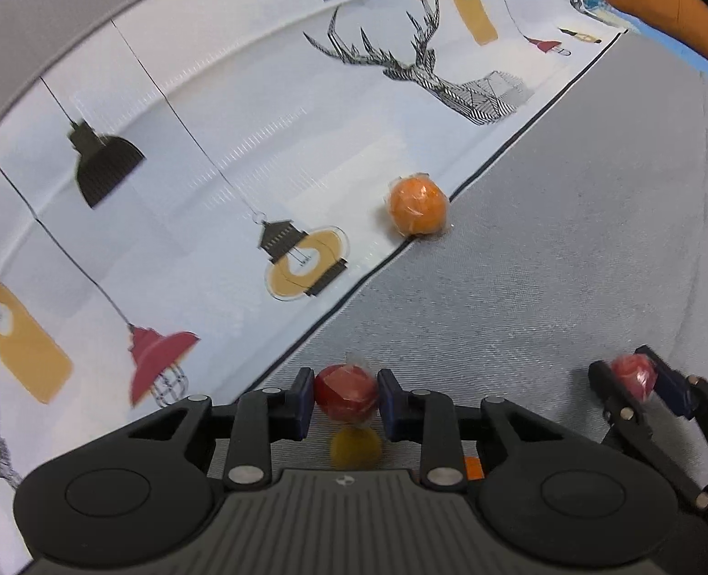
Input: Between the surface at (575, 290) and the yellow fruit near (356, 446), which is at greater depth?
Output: The surface at (575, 290).
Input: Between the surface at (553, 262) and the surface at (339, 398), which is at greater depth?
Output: The surface at (553, 262).
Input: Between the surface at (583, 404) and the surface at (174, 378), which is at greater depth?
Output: The surface at (174, 378).
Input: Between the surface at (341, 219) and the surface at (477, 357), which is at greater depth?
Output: The surface at (341, 219).
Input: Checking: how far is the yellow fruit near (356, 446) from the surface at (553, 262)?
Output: 16.5 centimetres.
